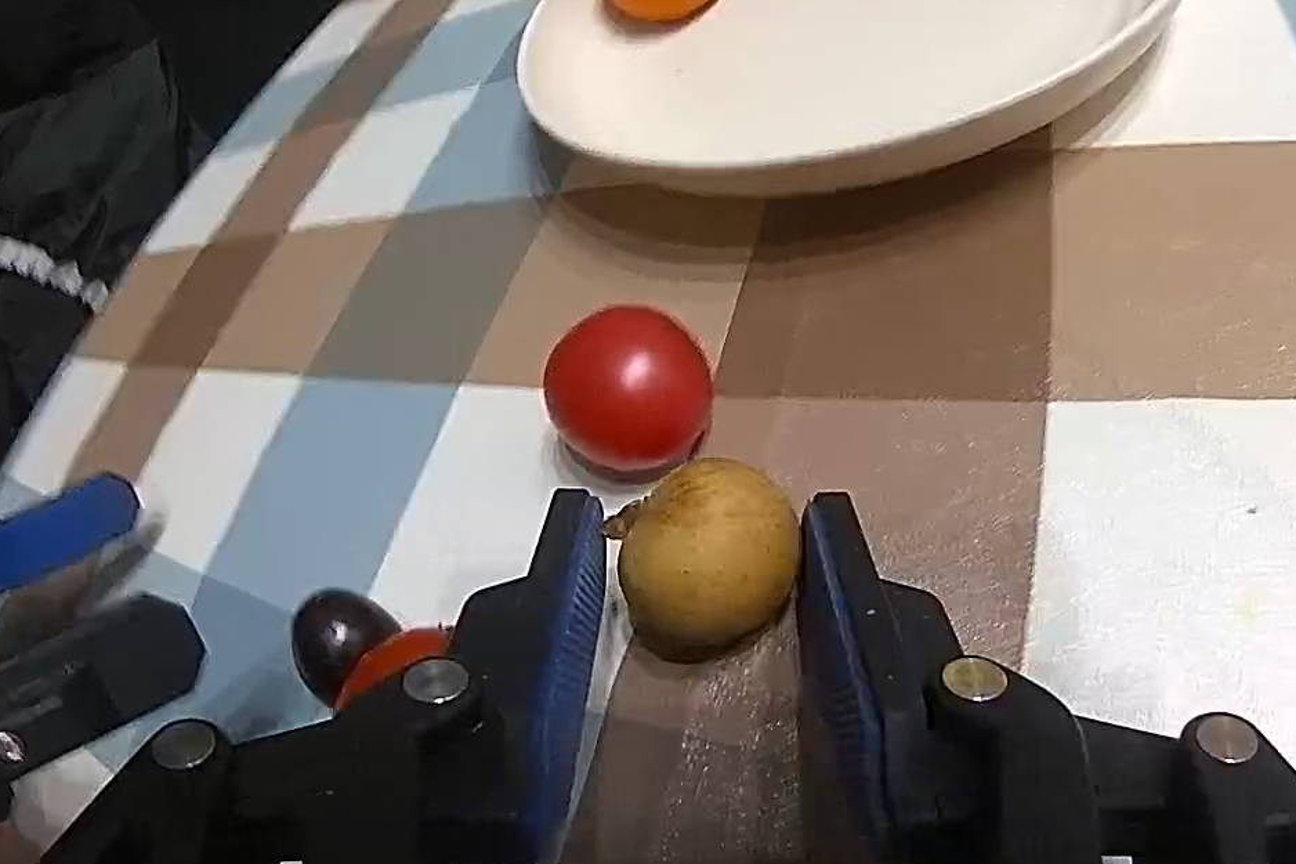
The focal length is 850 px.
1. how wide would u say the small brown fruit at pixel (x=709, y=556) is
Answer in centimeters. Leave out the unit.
3
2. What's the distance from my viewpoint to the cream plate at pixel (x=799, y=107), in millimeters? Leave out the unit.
213
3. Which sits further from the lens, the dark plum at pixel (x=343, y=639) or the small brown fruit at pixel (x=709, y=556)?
dark plum
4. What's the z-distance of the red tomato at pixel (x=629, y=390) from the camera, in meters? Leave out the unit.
0.15
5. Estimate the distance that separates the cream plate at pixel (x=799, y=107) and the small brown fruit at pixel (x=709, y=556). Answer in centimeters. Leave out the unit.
13
